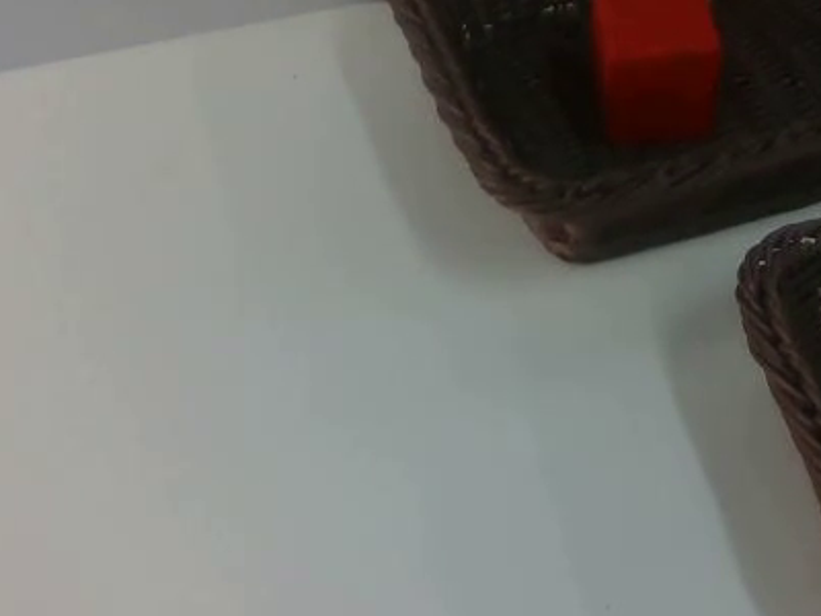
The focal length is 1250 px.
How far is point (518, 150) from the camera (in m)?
0.57
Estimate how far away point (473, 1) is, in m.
0.60
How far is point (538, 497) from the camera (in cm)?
48.9
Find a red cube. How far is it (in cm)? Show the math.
Location: (657, 35)
Edges: (597, 65), (718, 57)
Apparent size = √((718 − 597)² + (65 − 57)²) = 121 px
Real size ≈ 5.2 cm
Depth = focal length × real size / apparent size = 1250 × 5.2 / 121 = 53.7 cm
